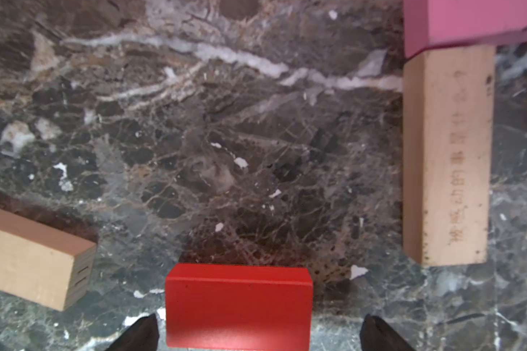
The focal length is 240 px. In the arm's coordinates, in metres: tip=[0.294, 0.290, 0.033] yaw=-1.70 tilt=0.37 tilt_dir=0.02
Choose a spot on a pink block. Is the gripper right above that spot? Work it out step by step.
Pink block: pixel (500, 3)
Spot straight below the gripper: (258, 328)
Error right in the picture ≈ 0.081 m
Error up in the picture ≈ 0.111 m
Picture right, in the arm's axes = (cos(yaw), sin(yaw)) = (cos(-1.70), sin(-1.70)) = (-0.129, -0.992)
Picture up, in the arm's axes = (-sin(yaw), cos(yaw)) = (0.992, -0.129)
Move = error right * picture right + error up * picture up = 0.081 * (-0.129, -0.992) + 0.111 * (0.992, -0.129) = (0.100, -0.095) m
Target = tip + move = (0.294, 0.290) + (0.100, -0.095) = (0.394, 0.195) m
Length of the move = sqrt(0.100^2 + (-0.095)^2) = 0.138 m
Lined up (within 0.02 m)? 0.138 >= 0.02, so no
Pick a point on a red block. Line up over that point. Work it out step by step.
Red block: pixel (237, 308)
Spot straight below the gripper: (258, 328)
Error right in the picture ≈ -0.008 m
Error up in the picture ≈ 0.007 m
Picture right, in the arm's axes = (cos(yaw), sin(yaw)) = (cos(-1.70), sin(-1.70)) = (-0.129, -0.992)
Picture up, in the arm's axes = (-sin(yaw), cos(yaw)) = (0.992, -0.129)
Move = error right * picture right + error up * picture up = -0.008 * (-0.129, -0.992) + 0.007 * (0.992, -0.129) = (0.008, 0.007) m
Target = tip + move = (0.294, 0.290) + (0.008, 0.007) = (0.302, 0.297) m
Length of the move = sqrt(0.008^2 + 0.007^2) = 0.011 m
Lined up already (within 0.02 m)? 0.011 < 0.02, so yes
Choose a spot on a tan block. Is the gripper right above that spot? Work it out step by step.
Tan block: pixel (447, 154)
Spot straight below the gripper: (258, 328)
Error right in the picture ≈ 0.069 m
Error up in the picture ≈ 0.063 m
Picture right, in the arm's axes = (cos(yaw), sin(yaw)) = (cos(-1.70), sin(-1.70)) = (-0.129, -0.992)
Picture up, in the arm's axes = (-sin(yaw), cos(yaw)) = (0.992, -0.129)
Move = error right * picture right + error up * picture up = 0.069 * (-0.129, -0.992) + 0.063 * (0.992, -0.129) = (0.054, -0.077) m
Target = tip + move = (0.294, 0.290) + (0.054, -0.077) = (0.348, 0.213) m
Length of the move = sqrt(0.054^2 + (-0.077)^2) = 0.094 m
Lined up (within 0.02 m)? 0.094 >= 0.02, so no
